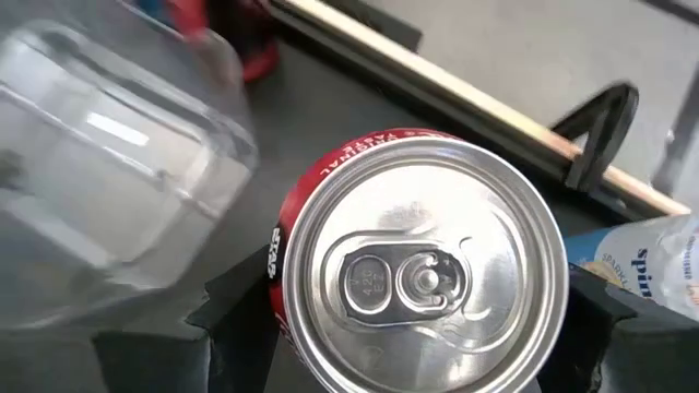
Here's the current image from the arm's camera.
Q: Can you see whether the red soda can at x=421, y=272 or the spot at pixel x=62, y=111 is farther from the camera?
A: The spot at pixel x=62, y=111, I'd say.
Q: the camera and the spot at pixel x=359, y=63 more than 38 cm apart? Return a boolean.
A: false
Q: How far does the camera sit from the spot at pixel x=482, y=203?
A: Roughly 7.6 cm.
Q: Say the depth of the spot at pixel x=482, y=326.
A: That's 7.3 cm.
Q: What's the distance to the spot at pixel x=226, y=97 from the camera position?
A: About 28.1 cm.
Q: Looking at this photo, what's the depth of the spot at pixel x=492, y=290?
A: Around 7.4 cm.
